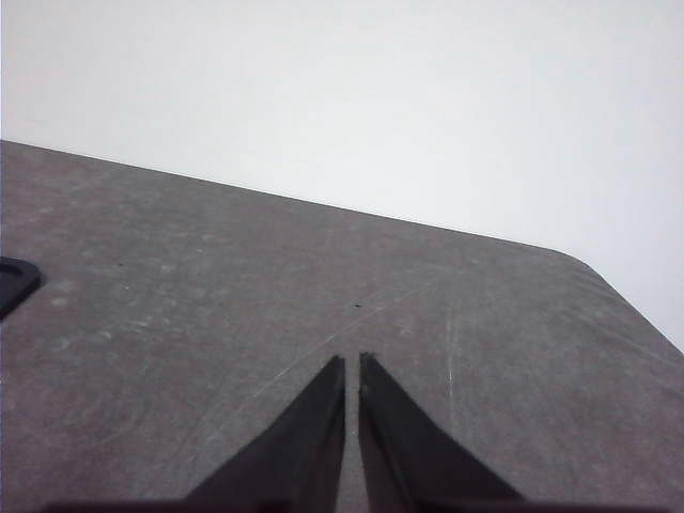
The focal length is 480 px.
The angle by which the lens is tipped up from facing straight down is 66 degrees.
